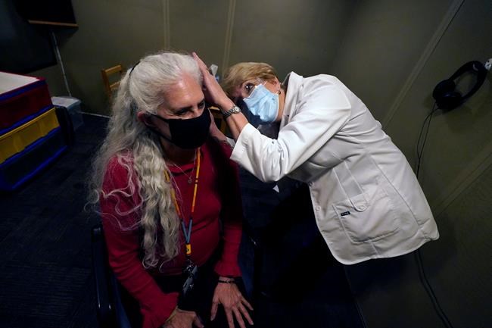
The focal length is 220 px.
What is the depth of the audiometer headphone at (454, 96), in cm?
93.0
